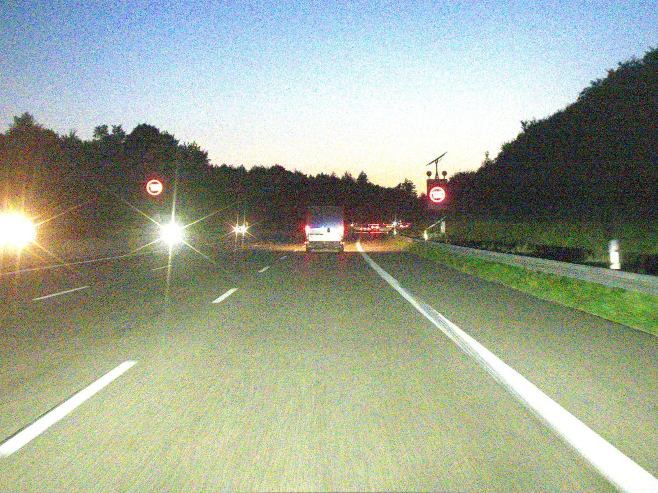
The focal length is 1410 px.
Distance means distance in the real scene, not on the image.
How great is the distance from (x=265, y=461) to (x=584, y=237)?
4334 cm

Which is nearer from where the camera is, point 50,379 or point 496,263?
point 50,379

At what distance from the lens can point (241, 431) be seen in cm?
1028

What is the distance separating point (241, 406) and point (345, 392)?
127 centimetres

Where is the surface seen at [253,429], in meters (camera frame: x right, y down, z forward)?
(-0.56, 1.33, 10.32)

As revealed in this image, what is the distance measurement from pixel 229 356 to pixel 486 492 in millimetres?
8139

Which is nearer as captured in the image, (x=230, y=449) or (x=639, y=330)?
(x=230, y=449)

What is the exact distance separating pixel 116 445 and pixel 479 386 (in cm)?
472

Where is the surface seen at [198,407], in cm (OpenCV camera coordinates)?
(-108, 132, 1161)

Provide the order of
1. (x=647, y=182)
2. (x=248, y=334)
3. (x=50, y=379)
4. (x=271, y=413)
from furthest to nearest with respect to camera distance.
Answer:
(x=647, y=182) > (x=248, y=334) > (x=50, y=379) > (x=271, y=413)

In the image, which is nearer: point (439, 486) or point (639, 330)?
point (439, 486)

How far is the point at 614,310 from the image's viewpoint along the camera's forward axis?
24015mm

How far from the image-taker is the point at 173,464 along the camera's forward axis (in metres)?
8.87

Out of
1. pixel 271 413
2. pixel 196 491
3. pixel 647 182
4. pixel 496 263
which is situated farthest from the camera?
pixel 647 182

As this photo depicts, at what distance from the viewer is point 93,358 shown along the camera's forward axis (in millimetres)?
15598

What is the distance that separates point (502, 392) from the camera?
1287cm

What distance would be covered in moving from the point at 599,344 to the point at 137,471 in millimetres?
10273

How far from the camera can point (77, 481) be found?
826 cm

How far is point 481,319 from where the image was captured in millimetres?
22390

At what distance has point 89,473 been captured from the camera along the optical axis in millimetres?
8487

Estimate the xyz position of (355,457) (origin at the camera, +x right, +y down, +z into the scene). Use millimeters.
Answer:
(171, 1360, 9146)

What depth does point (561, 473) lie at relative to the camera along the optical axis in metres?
8.71

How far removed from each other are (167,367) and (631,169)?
166ft
